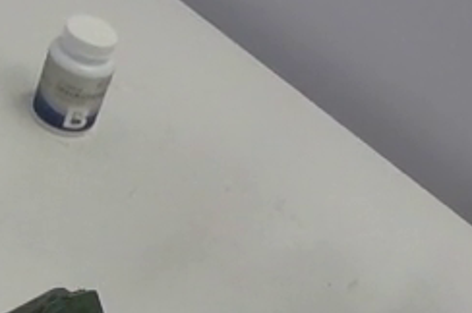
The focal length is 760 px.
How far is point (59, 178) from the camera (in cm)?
56.7
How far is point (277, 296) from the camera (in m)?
0.588
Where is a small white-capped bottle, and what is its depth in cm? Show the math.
Pixel: (78, 68)
Opposite edges: (59, 131), (95, 18)
Apparent span = √((95 - 59)² + (131 - 18)²) = 119 px
Real span ≈ 9.2 cm
Depth = focal length × real span / apparent span = 760 × 9.2 / 119 = 58.8 cm
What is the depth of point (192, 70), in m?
0.751
